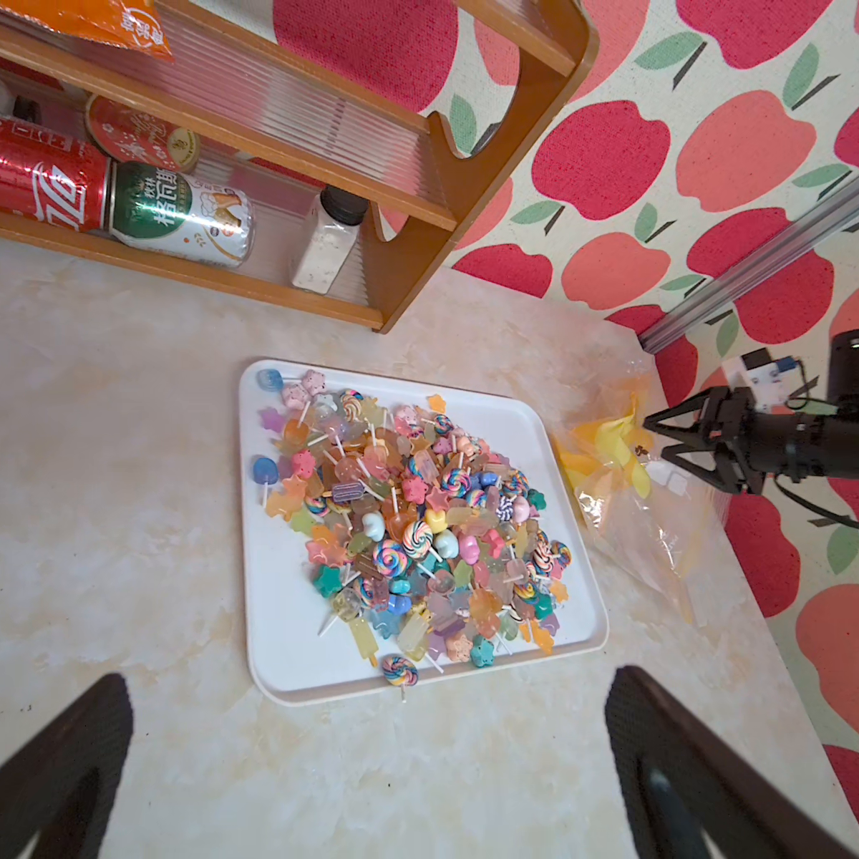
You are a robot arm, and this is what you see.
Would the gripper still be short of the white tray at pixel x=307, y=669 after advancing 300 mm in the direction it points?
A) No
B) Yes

A

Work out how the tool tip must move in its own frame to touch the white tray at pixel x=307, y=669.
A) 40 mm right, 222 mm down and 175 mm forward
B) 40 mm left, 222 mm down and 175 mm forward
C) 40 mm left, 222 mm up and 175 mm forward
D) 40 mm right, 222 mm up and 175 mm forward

B

